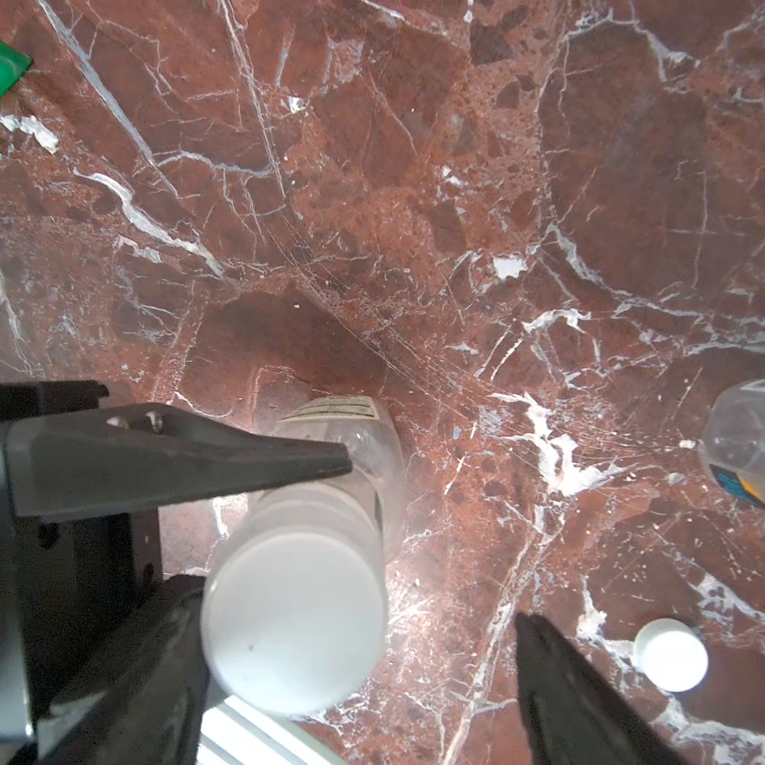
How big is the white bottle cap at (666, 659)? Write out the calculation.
Physical span ≈ 4.0 cm
Edges: (649, 678), (692, 631)
Span in pixels = √((692 - 649)² + (678 - 631)²) = 64 px
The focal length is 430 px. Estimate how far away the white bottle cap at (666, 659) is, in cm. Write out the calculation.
Depth = focal length × physical span / span in pixels = 430 × 4.0 / 64 = 26.9 cm
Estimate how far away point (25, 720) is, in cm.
9.9
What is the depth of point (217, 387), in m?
0.306
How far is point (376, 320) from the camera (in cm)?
29.2
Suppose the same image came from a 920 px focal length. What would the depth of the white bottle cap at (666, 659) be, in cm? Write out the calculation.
Depth = focal length × physical span / span in pixels = 920 × 4.0 / 64 = 57.5 cm
